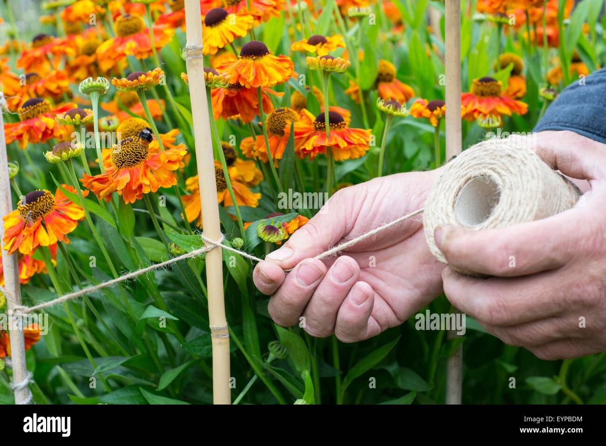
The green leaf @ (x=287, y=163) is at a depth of 595 mm.
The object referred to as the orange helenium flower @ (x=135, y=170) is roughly 68 mm long.
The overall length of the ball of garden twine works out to 82 mm.
